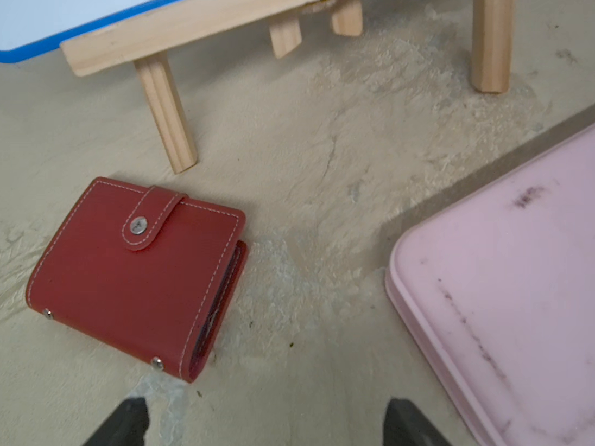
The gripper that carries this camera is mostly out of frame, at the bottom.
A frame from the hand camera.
Could you tell me the side and height adjustment to line the gripper up with the pink case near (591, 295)?

11 cm right / 1 cm up

Along the viewing direction, how far away is the red wallet?

19 cm

Could you work out how far sideways the hand must move to line up with the red wallet?

7 cm left

how far forward along the gripper's pointing direction is the pink case relative to the finger tips

4 cm

